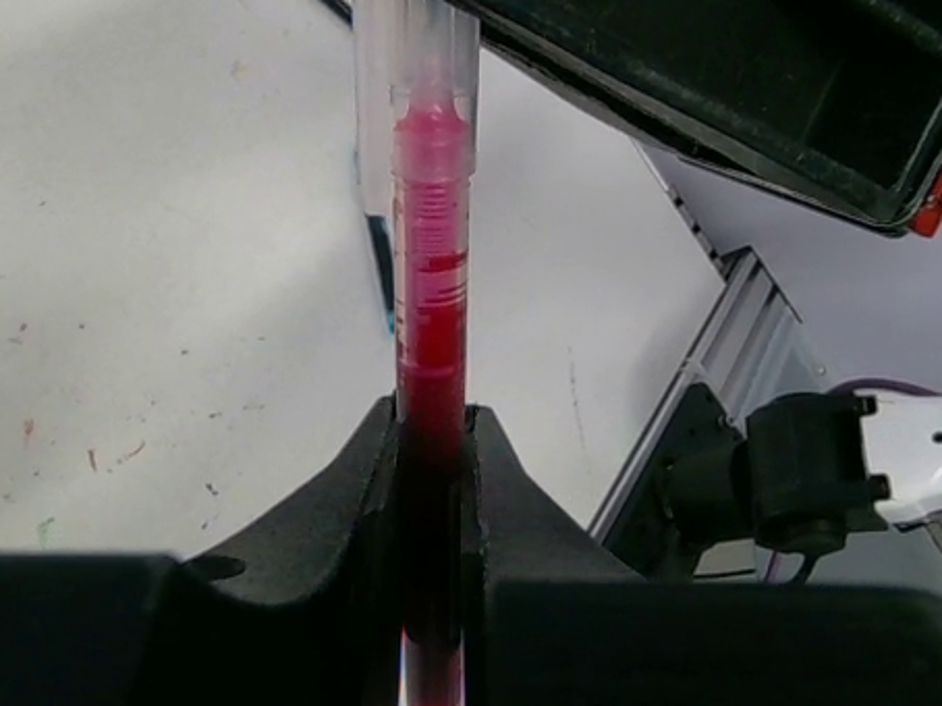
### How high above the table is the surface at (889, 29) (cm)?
32.2 centimetres

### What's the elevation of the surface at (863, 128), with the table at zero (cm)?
31.3 centimetres

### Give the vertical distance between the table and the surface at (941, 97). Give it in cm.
32.3 centimetres

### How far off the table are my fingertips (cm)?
23.6 centimetres

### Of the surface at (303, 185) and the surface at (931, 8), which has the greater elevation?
The surface at (931, 8)

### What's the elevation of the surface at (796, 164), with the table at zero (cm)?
30.8 centimetres

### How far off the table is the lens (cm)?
35.0 centimetres

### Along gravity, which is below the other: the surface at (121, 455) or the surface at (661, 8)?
The surface at (121, 455)

